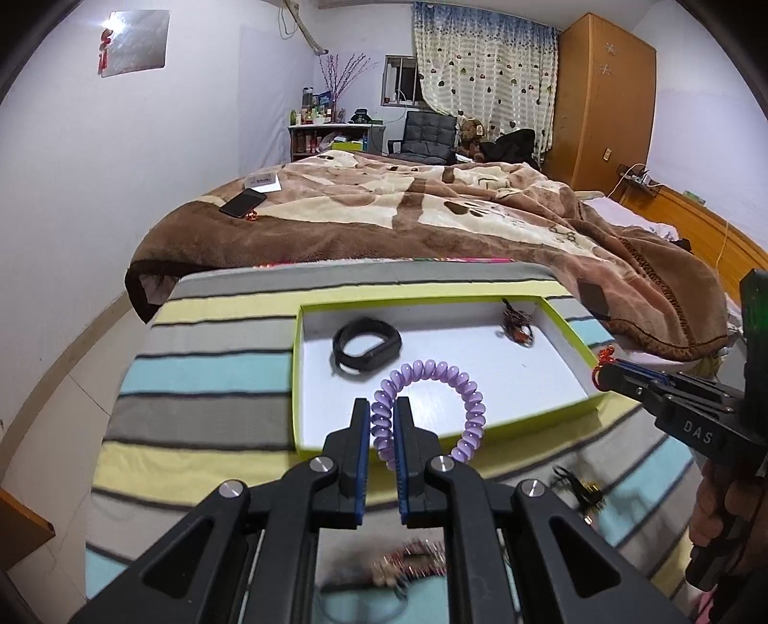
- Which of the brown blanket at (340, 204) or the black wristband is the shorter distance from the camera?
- the black wristband
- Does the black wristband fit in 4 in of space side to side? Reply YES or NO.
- YES
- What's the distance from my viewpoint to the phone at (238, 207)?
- around 27.4 in
